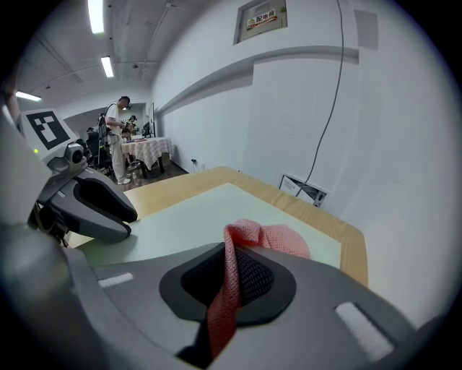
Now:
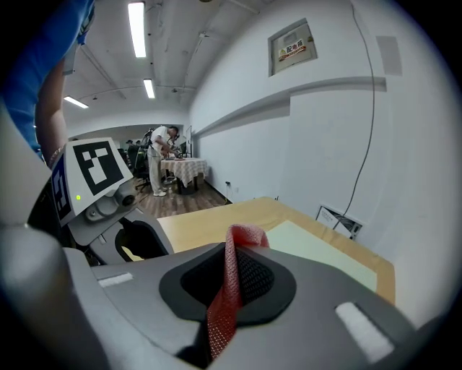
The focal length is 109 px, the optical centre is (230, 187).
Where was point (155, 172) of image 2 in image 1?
[118, 159]
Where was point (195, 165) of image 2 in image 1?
[158, 144]
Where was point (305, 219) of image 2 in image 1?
[260, 184]
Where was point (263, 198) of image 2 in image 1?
[218, 167]
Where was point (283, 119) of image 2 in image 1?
[246, 89]
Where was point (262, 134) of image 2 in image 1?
[225, 106]
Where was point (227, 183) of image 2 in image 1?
[193, 160]
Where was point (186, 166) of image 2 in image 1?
[148, 147]
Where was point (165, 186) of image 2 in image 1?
[129, 172]
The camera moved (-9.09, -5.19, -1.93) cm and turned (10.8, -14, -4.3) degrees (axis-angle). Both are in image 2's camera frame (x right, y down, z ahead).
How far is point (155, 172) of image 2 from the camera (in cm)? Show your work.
Match in image 1: (118, 159)
Lens distortion: too large to triangulate
Depth by eye ≈ 216.0 cm
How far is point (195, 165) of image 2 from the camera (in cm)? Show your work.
Match in image 1: (158, 144)
Lens distortion: too large to triangulate
Depth by eye ≈ 206.3 cm
